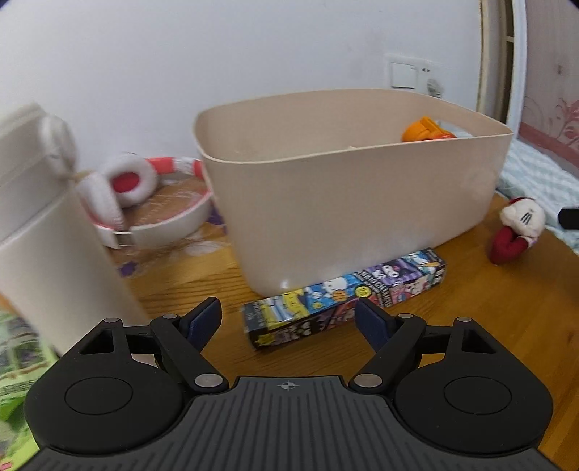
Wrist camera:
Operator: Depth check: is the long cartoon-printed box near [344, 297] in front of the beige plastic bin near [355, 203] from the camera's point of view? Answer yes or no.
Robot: no
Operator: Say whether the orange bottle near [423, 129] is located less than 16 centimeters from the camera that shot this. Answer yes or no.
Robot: no
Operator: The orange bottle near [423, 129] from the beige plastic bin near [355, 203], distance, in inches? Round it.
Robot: Somewhere around 6 inches.
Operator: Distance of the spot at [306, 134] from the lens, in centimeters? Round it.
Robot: It's roughly 31 centimeters from the lens.
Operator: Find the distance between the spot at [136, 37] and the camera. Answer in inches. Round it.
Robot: 10 inches, roughly.
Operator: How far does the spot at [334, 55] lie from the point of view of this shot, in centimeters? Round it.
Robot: I'd say 37 centimeters.
